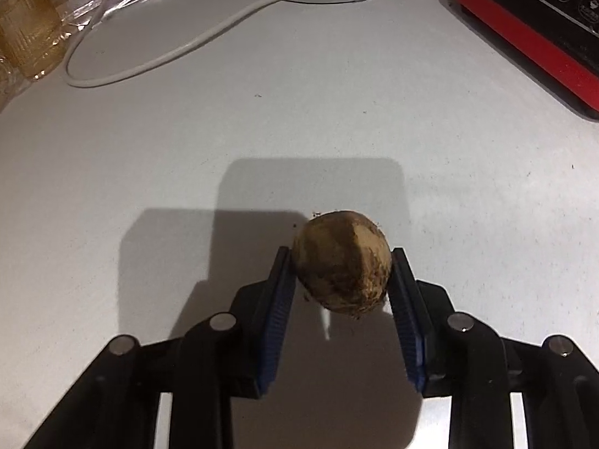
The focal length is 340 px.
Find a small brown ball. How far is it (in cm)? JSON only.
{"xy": [340, 254], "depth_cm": 9.6}
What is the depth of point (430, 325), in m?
0.07
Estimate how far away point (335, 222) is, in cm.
10.5
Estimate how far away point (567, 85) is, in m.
0.20
